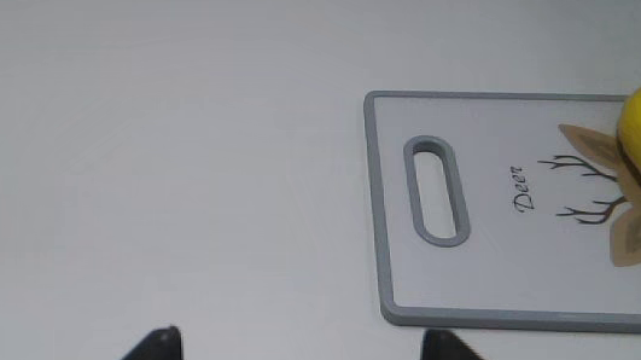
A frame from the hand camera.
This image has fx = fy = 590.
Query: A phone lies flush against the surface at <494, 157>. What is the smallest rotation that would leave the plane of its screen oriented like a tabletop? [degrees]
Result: 0
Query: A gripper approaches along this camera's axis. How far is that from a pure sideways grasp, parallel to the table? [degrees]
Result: 47
